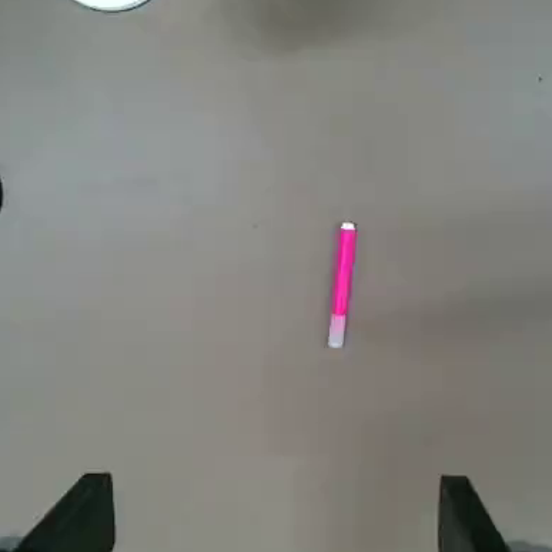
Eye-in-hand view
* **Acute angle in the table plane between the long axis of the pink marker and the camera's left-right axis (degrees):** 85
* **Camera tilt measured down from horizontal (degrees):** 81
